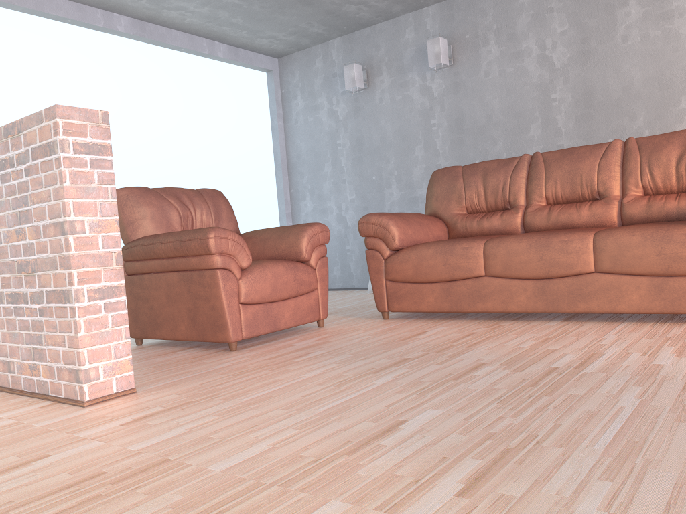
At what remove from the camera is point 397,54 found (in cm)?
539

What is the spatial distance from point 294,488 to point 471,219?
2.88m

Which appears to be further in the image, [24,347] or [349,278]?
[349,278]

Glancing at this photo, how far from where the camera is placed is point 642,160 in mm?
3345

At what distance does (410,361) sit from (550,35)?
131 inches

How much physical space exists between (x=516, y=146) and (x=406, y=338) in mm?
2555

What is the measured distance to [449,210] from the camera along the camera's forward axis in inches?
159

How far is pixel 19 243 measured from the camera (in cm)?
228

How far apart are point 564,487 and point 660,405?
60 cm

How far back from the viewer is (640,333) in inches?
99.6

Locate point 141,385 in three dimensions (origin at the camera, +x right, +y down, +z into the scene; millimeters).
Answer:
(-801, 509, 2355)

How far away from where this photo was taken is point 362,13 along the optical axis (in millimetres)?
5210

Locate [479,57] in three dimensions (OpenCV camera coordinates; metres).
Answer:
(1.14, -1.65, 4.93)

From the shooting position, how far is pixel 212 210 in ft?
12.1

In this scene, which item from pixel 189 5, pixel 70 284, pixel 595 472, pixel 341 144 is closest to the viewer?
pixel 595 472

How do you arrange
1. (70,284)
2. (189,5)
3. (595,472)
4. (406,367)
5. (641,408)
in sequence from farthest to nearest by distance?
1. (189,5)
2. (406,367)
3. (70,284)
4. (641,408)
5. (595,472)

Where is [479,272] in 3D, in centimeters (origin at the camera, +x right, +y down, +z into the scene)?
(73, 8, 320)

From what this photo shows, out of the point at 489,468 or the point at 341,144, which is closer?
the point at 489,468

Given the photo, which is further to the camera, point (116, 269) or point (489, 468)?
point (116, 269)

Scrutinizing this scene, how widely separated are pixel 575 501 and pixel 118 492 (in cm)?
93

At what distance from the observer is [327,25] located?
17.8ft

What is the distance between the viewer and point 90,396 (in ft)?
6.88

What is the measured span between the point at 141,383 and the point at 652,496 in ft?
6.25
